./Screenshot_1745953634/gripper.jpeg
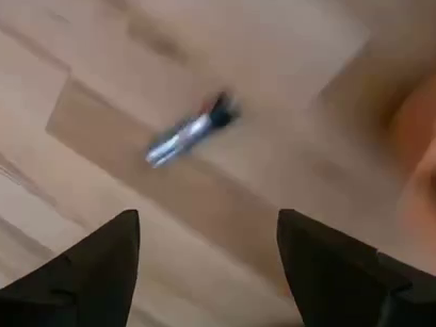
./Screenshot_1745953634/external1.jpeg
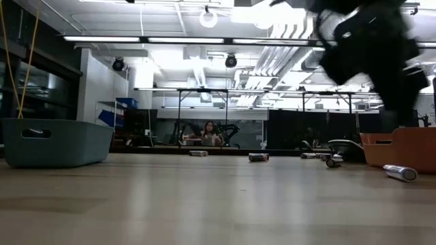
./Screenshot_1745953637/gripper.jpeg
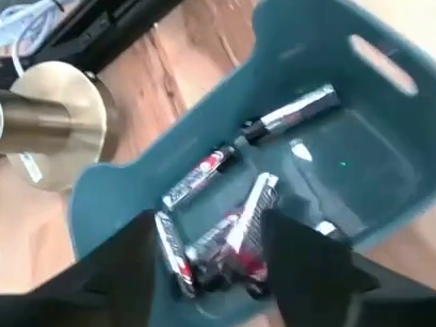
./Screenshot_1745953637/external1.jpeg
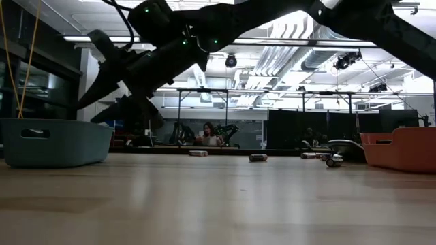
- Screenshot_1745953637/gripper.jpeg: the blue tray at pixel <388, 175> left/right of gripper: Right
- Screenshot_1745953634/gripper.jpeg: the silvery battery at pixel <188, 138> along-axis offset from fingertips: 7.2cm
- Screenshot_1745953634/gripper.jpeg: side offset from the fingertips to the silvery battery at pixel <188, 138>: Left: 0.7cm
